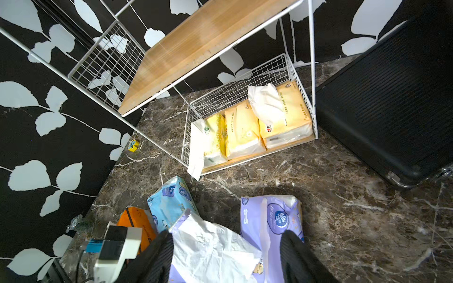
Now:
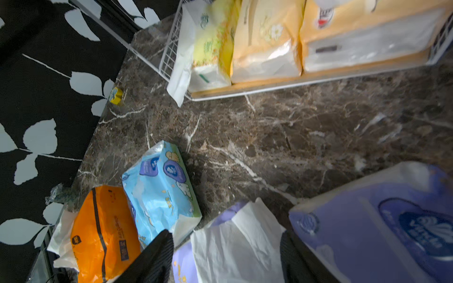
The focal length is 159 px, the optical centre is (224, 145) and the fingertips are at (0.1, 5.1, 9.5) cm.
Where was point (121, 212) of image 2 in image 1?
[145, 223]
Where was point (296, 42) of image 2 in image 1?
[260, 138]
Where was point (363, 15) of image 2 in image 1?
[283, 127]
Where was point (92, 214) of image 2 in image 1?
[129, 223]
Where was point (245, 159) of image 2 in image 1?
[226, 185]
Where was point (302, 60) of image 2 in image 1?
[264, 144]
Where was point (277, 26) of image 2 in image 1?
[249, 132]
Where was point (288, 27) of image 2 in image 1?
[254, 132]
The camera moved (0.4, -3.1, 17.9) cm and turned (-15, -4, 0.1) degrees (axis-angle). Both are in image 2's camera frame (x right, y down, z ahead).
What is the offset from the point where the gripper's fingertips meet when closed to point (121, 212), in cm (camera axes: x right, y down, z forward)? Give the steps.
Same point in image 1: (145, 223)
Lens distortion: small
Corrected for the turn = (145, 223) rotated by (15, 4, -0.1) degrees = (164, 175)
Disparity in x = 164 - 121 = 43 px
Pixels from centre = 164 - 224 = -60 px
Depth = (focal length * move right - pixels from centre * move ahead) / disparity = (159 * 0.4 - (-60) * 17.9) / 43 = (63.6 - (-1074)) / 43 = 1137.6 / 43 = 26.5 cm
Right of the camera ≈ -17.2 cm
Down from the camera ≈ 10.4 cm
From the fingertips = (right, down, depth) - fingertips = (-17.2, 10.4, 26.5) - (0.1, 5.1, 9.5) = (-17.3, 5.3, 17.0) cm
Between the fingers? no
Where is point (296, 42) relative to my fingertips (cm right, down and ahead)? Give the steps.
Same point in image 1: (260, 138)
Lens distortion: small, but non-square pixels can throw off triangulation
Estimated depth ≈ 15.6 cm
Right of the camera ≈ 7.2 cm
Down from the camera ≈ -9.5 cm
From the fingertips = (right, down, depth) - fingertips = (7.2, -9.5, 15.6) - (0.1, 5.1, 9.5) = (7.1, -14.6, 6.1) cm
Between the fingers? no
